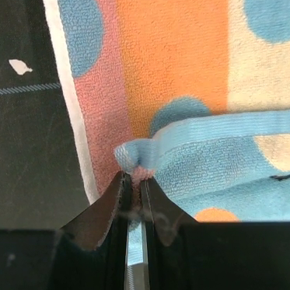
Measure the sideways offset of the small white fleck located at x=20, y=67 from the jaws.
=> Left: 6.1cm.
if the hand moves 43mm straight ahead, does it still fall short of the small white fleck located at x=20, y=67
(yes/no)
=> Yes.
